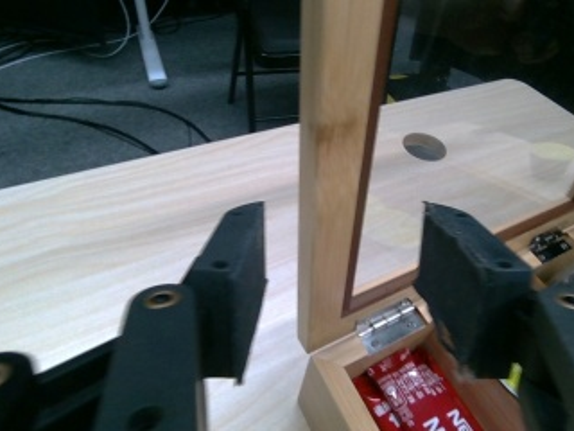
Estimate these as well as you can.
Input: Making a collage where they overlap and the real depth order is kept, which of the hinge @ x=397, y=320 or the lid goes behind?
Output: the hinge
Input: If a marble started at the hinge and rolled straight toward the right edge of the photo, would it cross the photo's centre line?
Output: no
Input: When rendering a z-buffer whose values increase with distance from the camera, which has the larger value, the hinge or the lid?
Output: the hinge
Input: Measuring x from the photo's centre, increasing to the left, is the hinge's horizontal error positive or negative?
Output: negative
